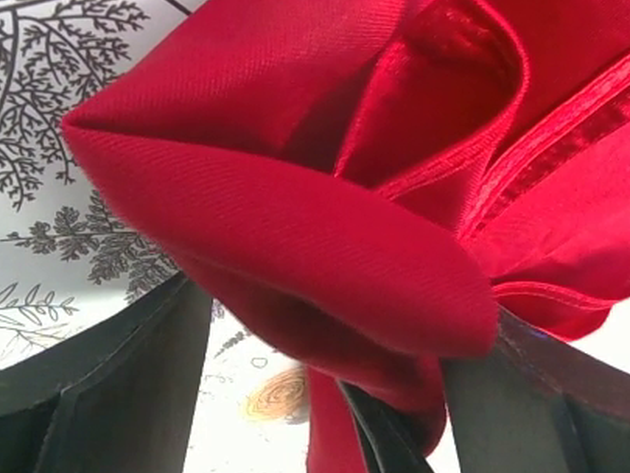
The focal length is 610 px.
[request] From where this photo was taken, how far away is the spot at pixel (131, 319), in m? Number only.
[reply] 0.108
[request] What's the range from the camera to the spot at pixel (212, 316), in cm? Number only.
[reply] 16.9
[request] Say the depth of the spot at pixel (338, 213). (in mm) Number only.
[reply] 94
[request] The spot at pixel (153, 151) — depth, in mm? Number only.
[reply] 89
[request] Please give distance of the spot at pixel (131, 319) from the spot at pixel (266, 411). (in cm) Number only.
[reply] 13.9
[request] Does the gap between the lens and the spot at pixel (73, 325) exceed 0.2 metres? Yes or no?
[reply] No
